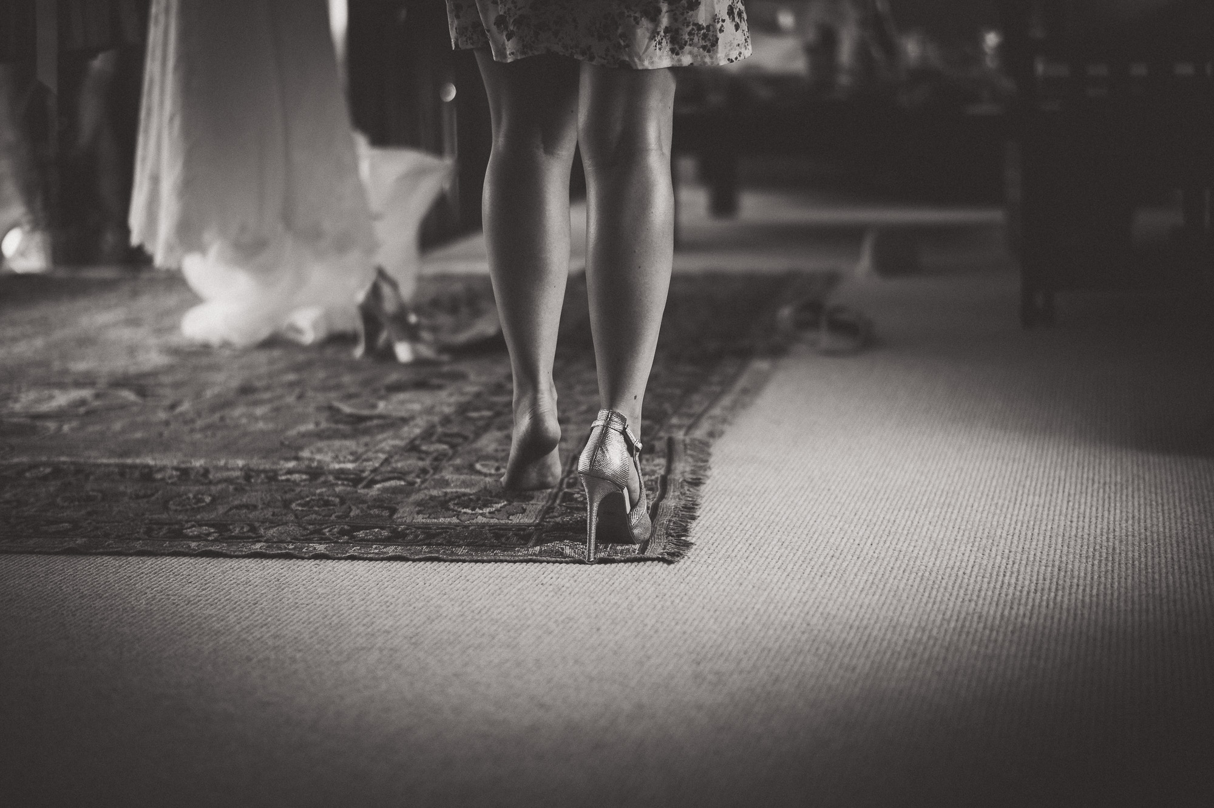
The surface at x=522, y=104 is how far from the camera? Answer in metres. ~2.67 m
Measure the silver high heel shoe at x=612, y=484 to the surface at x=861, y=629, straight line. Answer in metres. ~0.41 m
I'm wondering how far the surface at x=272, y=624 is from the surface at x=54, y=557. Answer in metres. ~0.41 m
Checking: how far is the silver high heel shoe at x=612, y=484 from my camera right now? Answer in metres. ~2.57 m
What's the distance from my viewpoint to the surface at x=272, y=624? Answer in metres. ~2.38 m
